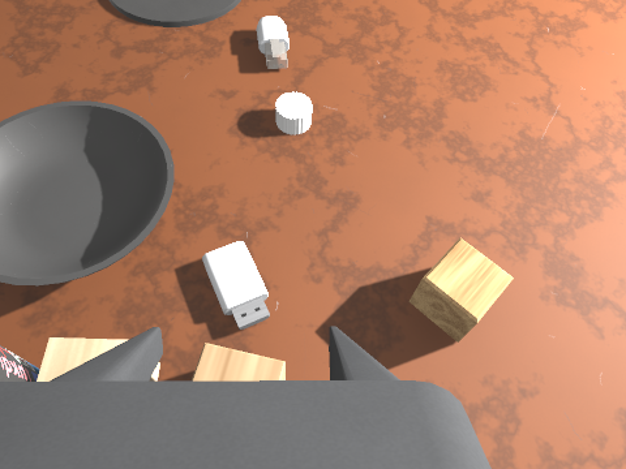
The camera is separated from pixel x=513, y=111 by 28.2 cm.
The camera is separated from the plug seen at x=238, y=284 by 21.2 cm.
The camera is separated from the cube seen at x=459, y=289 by 19.5 cm.
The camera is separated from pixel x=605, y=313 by 22.3 cm.
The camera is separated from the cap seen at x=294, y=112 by 25.7 cm.
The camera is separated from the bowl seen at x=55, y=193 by 23.5 cm.
